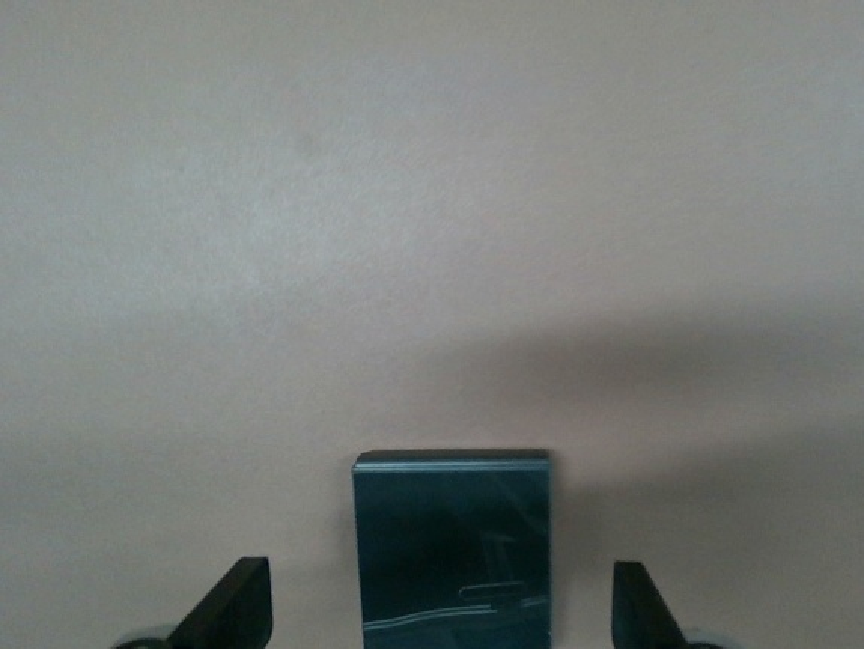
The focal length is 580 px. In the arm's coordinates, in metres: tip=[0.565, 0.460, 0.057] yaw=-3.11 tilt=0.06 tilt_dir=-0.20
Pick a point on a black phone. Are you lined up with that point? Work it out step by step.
Black phone: at (455, 559)
Going straight down, the gripper lands at: (460, 520)
Offset right in the image ≈ -0.002 m
Offset up in the image ≈ -0.015 m
Image right, in the arm's axes = (cos(yaw), sin(yaw)) = (cos(-3.11), sin(-3.11)) = (-1.000, -0.032)
Image up, in the arm's axes = (-sin(yaw), cos(yaw)) = (0.032, -1.000)
Move = offset right × image right + offset up × image up = -0.002 × (-1.000, -0.032) + (-0.015) × (0.032, -1.000) = (0.002, 0.015) m
Goal = tip + move = (0.565, 0.460) + (0.002, 0.015) = (0.567, 0.475) m
Length of the move = √(0.002² + 0.015²) = 0.015 m
Lined up (within 0.02 m)? 0.015 < 0.02, so yes
